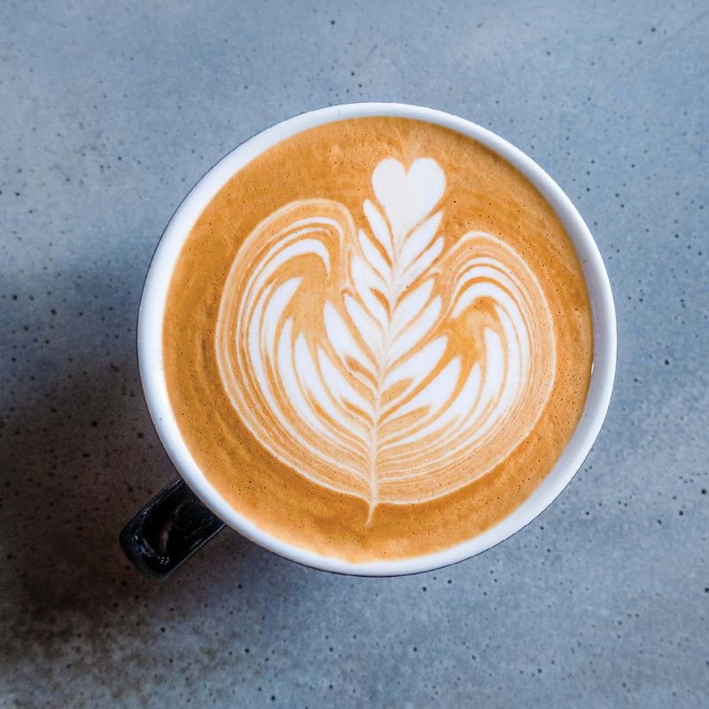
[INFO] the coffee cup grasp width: 96 mm
